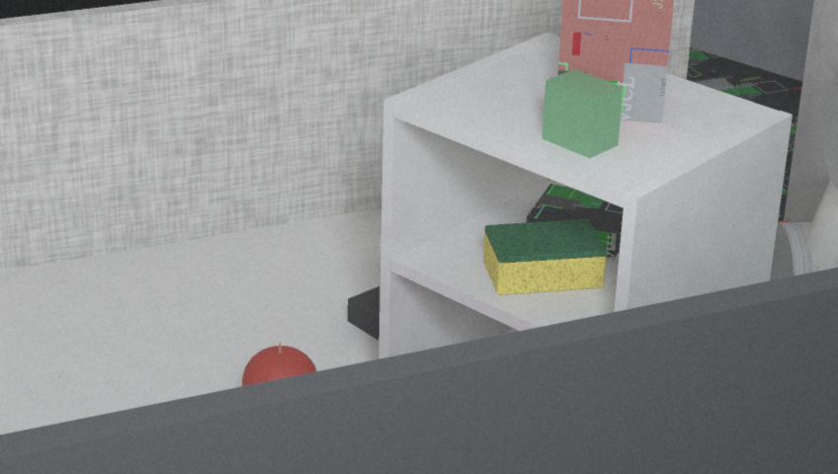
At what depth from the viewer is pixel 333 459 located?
36.08 inches

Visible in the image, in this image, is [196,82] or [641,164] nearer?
[641,164]

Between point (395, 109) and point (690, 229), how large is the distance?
0.925 ft

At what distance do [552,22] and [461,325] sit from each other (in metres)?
0.483

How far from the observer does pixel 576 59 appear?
1.548 metres

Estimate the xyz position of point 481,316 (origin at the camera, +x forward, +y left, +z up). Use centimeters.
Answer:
(180.9, -6.4, -8.1)

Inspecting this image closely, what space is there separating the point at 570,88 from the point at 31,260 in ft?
2.470

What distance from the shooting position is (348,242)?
2049 millimetres

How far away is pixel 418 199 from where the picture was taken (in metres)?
1.661

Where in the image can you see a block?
(582, 113)

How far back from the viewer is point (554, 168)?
1.481 m

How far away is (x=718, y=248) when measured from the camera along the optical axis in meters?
1.568

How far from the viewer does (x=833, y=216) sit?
160.7 centimetres

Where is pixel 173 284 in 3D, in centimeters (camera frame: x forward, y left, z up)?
(195.1, 26.8, -5.2)

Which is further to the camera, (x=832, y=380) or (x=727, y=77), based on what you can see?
(x=727, y=77)

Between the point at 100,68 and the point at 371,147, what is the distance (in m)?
0.344

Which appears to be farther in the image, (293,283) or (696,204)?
(293,283)

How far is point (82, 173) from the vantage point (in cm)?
195.3
